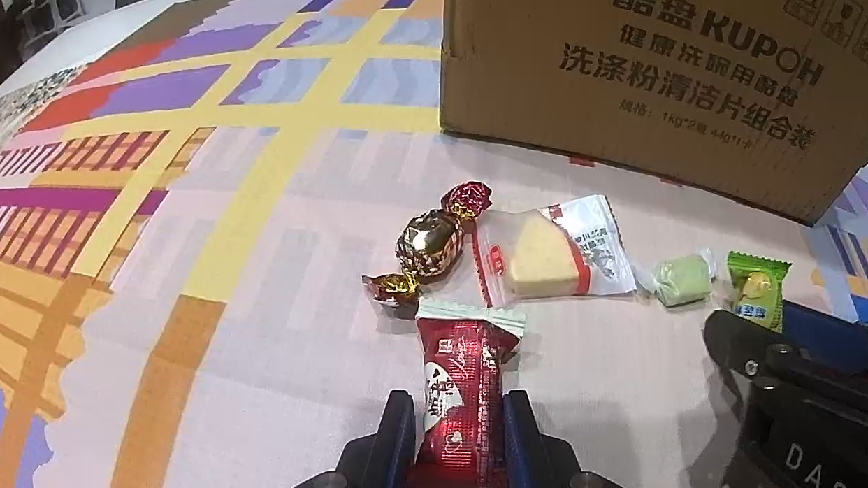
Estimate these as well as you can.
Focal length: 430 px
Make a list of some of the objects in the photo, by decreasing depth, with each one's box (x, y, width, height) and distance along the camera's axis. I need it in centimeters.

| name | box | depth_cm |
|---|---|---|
| pale green wrapped candy | [644, 250, 71, 57] | 15.1 |
| gold wrapped candy | [363, 181, 128, 126] | 14.6 |

